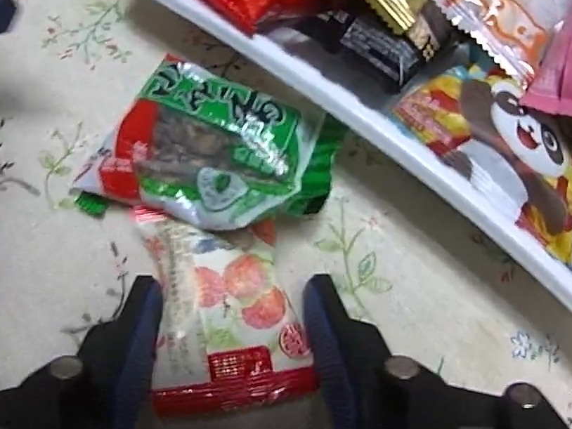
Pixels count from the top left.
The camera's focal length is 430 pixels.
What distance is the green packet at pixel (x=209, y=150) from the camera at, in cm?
around 13 cm

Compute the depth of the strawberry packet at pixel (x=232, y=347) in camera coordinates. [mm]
around 113 mm

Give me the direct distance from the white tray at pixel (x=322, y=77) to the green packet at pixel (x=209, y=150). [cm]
around 4 cm

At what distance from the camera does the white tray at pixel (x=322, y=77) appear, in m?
around 0.12 m

